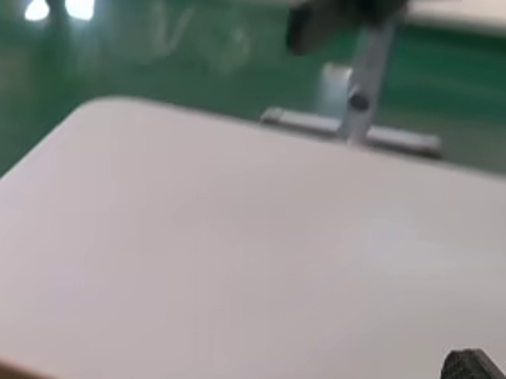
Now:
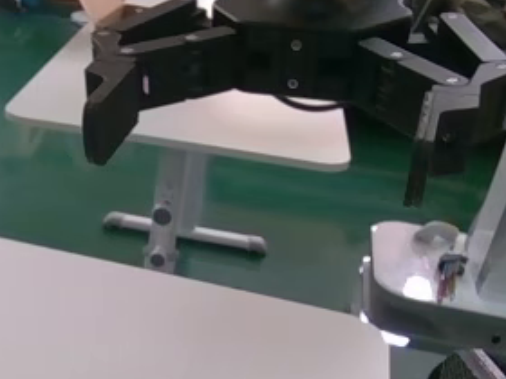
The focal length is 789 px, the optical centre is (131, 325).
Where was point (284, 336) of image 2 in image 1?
out of view
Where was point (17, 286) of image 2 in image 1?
[229, 169]
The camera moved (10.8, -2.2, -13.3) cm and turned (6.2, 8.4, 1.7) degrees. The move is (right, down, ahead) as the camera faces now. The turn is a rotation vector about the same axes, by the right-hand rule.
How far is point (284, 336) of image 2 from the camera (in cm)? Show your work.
Same point in image 1: out of view, so can't triangulate
Depth: about 84.7 cm
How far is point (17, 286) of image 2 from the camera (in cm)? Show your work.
Same point in image 1: (229, 169)
Lens distortion: small
With the camera's turn undone = (229, 169) rotated by (-6.2, -8.4, -1.7) degrees = (109, 256)
Parallax in x = 109 - 17 = 92 px
Pixels from centre = 109 - 131 = -22 px
Depth = (focal length * move right - pixels from centre * move ahead) / parallax = (789 * 10.8 - (-22) * (-13.3)) / 92 = (8521.2 - 292.6) / 92 = 8228.6 / 92 = 89.4 cm
